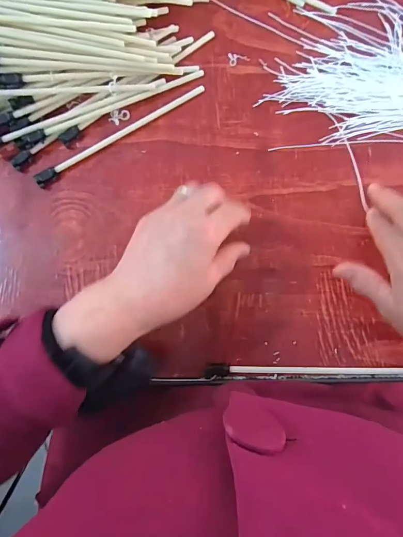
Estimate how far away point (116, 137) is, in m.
0.367
